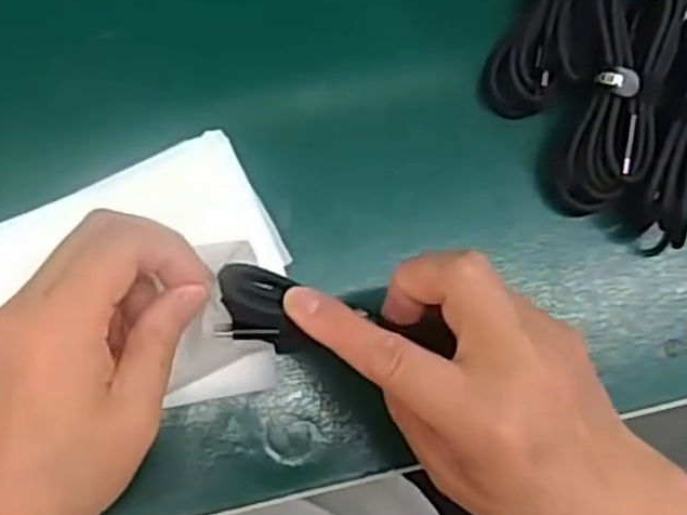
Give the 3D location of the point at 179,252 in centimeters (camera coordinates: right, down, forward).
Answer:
(-6.3, -0.2, 31.2)

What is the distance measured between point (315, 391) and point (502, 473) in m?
0.094

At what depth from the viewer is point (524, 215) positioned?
39.2cm

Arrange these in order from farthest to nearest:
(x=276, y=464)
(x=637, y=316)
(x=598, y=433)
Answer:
(x=637, y=316) > (x=276, y=464) > (x=598, y=433)

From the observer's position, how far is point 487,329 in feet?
0.934

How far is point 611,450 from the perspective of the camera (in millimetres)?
320

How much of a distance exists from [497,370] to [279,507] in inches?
6.80

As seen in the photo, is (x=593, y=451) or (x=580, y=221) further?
(x=580, y=221)

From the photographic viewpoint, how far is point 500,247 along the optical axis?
386 millimetres

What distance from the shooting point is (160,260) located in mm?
301

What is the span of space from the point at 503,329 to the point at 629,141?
13.8cm

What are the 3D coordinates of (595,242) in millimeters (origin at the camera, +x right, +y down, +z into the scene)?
(115, -7, 398)

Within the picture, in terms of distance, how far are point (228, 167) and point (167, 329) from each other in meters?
0.096

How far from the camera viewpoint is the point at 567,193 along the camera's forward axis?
1.277 ft

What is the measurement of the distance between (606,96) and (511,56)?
4.5 centimetres

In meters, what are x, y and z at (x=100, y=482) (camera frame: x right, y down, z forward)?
(-0.085, 0.078, 0.282)

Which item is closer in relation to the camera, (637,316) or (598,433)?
(598,433)

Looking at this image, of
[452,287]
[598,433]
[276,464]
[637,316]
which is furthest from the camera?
[637,316]

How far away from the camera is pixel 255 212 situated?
36.9 centimetres

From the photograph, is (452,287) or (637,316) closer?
(452,287)

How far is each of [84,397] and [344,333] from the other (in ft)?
0.307

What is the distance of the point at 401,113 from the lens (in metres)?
0.507

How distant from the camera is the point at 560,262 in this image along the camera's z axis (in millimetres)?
391
